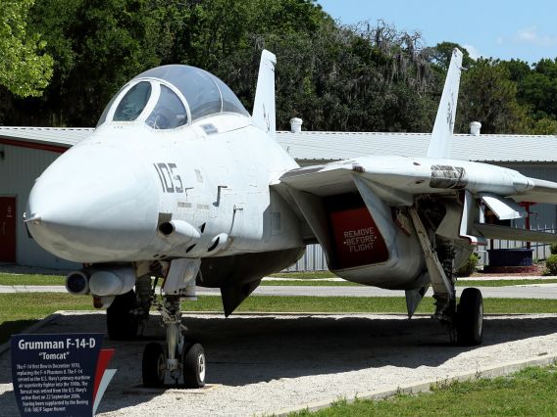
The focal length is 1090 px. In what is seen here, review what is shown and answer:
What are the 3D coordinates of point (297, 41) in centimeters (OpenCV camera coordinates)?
(109, -952, 6187)

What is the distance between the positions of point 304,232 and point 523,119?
65099 millimetres

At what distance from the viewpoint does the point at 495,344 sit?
14315 mm

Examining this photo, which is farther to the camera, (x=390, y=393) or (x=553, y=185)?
(x=553, y=185)

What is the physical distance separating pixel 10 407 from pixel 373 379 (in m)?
3.80

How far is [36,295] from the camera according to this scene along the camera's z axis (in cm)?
2288

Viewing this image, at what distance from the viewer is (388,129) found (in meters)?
60.5

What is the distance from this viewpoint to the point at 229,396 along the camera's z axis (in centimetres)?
1031

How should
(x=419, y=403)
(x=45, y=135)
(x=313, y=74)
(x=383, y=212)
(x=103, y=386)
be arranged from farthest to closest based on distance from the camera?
(x=313, y=74)
(x=45, y=135)
(x=383, y=212)
(x=419, y=403)
(x=103, y=386)

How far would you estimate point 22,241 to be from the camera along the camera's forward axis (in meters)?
31.8

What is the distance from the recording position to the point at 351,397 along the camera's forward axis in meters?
10.2

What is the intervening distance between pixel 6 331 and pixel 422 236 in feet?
21.1

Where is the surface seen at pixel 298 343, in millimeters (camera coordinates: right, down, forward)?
(275, 1845, 14867)

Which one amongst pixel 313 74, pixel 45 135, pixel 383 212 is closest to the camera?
pixel 383 212

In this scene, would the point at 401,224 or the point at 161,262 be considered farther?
the point at 401,224

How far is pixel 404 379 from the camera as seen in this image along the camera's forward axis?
1146cm

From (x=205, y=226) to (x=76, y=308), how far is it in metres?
10.2

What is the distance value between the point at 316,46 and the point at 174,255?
2086 inches

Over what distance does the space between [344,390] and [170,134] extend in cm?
305

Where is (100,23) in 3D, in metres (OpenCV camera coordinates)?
(-8.15, -8.51, 49.76)

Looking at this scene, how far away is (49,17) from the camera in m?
49.0

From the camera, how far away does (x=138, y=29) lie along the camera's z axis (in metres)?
52.3

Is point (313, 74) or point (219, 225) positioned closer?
point (219, 225)
